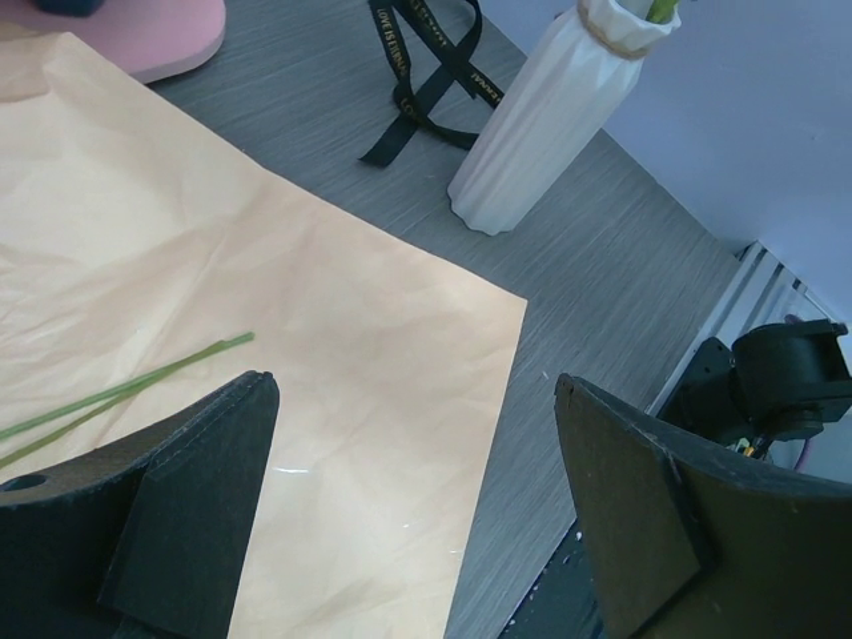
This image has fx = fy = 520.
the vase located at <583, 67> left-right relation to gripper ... right
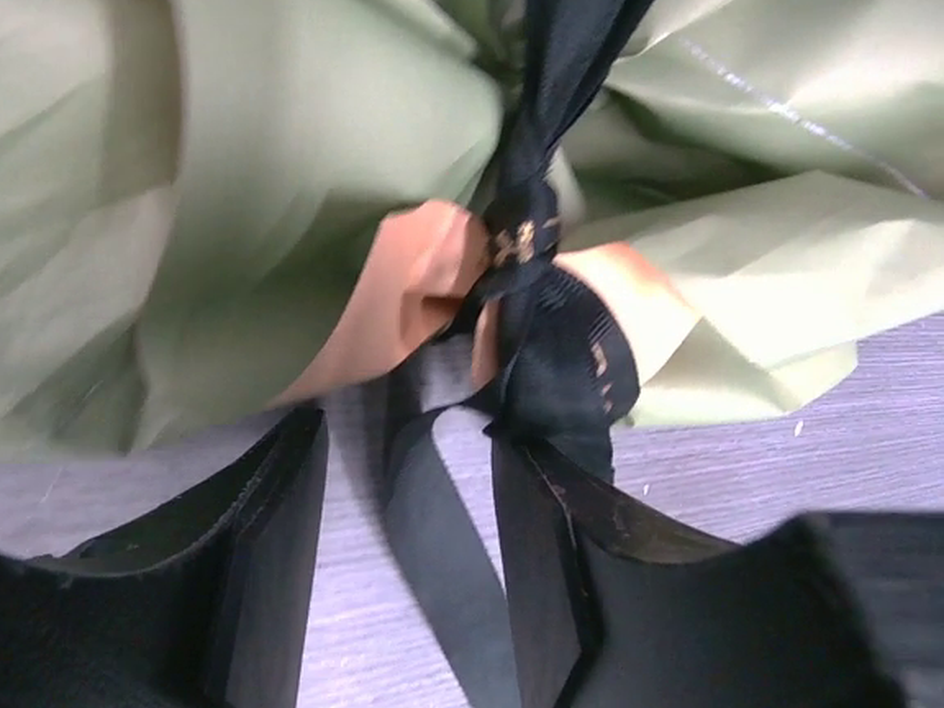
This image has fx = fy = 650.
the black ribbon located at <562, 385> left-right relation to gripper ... right
